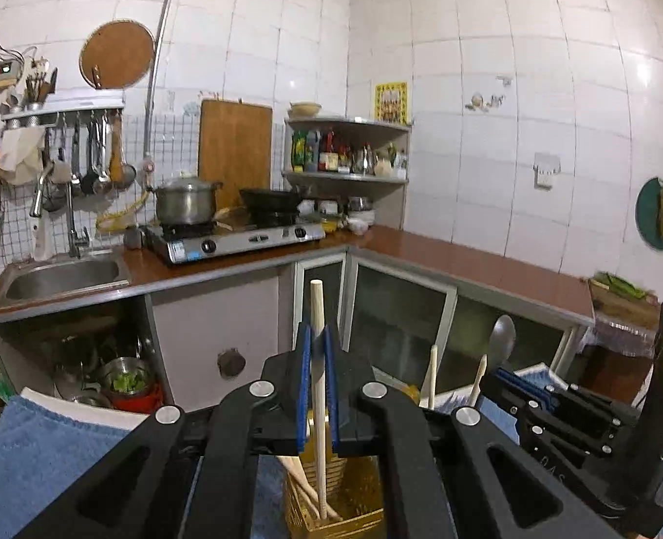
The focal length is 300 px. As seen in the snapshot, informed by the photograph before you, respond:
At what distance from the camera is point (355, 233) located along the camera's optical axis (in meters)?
1.661

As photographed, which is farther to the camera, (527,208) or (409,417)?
(527,208)

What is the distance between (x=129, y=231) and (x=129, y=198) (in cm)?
15.6

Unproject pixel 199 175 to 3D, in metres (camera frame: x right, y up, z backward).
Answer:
(-0.639, 0.458, -1.320)

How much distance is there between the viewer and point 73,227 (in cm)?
86.2

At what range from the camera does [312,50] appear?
1581mm

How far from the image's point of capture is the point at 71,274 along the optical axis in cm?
75.0

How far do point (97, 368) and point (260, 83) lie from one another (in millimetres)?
1635

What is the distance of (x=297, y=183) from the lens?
1791 mm

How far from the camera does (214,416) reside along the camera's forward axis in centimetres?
6.6

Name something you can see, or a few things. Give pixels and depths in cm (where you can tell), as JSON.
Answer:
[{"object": "long pale wooden stick", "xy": [318, 394], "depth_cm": 11.8}, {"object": "spoon", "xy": [501, 336]}, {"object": "sink", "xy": [63, 279], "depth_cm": 70.3}, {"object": "yellow utensil holder", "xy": [341, 527]}, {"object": "gas stove", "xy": [238, 239], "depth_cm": 105.4}, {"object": "counter", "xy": [462, 259], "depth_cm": 130.9}]

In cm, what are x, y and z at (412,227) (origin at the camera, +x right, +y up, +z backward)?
(49.5, 25.1, -178.6)

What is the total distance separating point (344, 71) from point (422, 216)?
1.182 m

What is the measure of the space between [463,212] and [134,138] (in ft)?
5.589

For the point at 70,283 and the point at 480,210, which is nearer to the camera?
the point at 70,283

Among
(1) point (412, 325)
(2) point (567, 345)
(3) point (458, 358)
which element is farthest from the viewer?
(1) point (412, 325)

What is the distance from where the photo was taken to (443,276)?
1087 mm

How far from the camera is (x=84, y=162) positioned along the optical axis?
872mm
